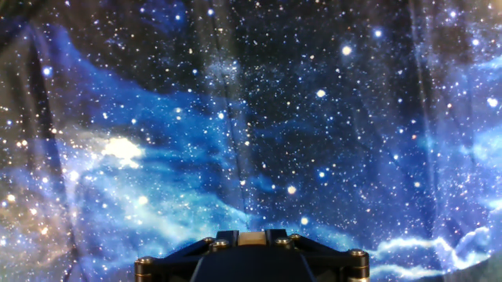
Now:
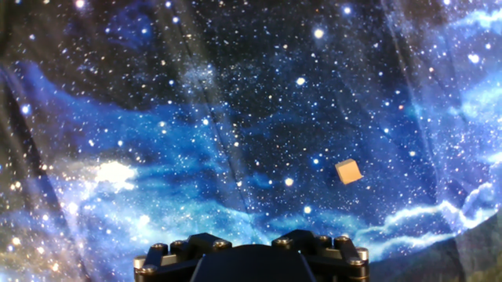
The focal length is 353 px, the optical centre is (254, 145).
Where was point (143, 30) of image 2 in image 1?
[177, 17]
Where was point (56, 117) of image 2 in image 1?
[76, 84]
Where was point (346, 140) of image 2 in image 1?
[355, 159]
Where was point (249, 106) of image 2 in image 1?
[266, 108]
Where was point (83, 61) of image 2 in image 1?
[112, 35]
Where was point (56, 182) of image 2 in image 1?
[63, 148]
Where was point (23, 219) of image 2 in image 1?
[22, 178]
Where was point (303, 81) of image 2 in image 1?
[323, 93]
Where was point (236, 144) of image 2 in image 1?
[247, 143]
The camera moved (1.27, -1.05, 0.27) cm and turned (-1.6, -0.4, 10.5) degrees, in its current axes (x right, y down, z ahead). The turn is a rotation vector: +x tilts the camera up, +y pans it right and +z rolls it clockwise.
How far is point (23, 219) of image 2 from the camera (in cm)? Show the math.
Same point in image 1: (22, 178)
Lens distortion: small
Without the rotation = (22, 178) rotated by (1.6, 0.4, -10.5) degrees = (35, 209)
Parallax in x = 35 - 23 = 12 px
Pixels from centre = 35 - 254 = -219 px
Depth = (focal length × move right - pixels from centre × move ahead) / parallax = (353 × 1.27 - (-219) × 0.27) / 12 = (448.31 - (-59.13)) / 12 = 507.44 / 12 = 42.3 cm
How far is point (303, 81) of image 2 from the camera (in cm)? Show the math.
Same point in image 1: (323, 93)
Lens distortion: small
Without the rotation = (323, 93) rotated by (1.6, 0.4, -10.5) degrees = (314, 71)
Parallax in x = 314 - 303 = 11 px
Pixels from centre = 314 - 254 = 60 px
Depth = (focal length × move right - pixels from centre × move ahead) / parallax = (353 × 1.27 - 60 × 0.27) / 11 = (448.31 - 16.2) / 11 = 432.11 / 11 = 39.3 cm
